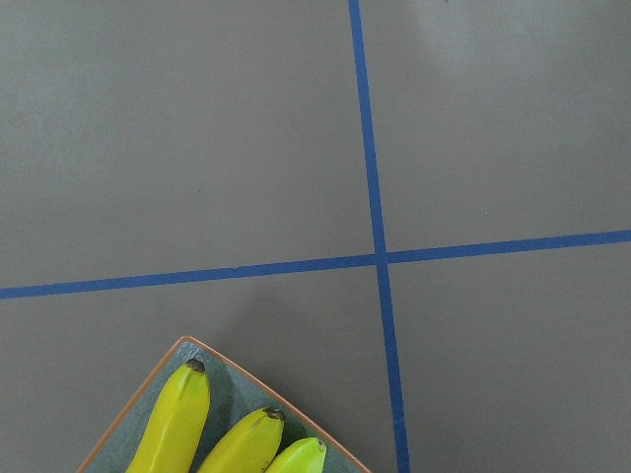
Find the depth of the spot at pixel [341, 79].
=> approx. 44.6cm
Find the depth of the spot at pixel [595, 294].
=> approx. 38.7cm
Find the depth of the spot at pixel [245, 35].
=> approx. 46.6cm
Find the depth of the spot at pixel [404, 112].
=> approx. 43.4cm
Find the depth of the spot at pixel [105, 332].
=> approx. 42.5cm
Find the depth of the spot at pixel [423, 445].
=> approx. 37.9cm
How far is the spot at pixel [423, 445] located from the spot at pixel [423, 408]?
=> approx. 3.0cm
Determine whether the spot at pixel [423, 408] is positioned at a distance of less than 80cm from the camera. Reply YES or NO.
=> YES
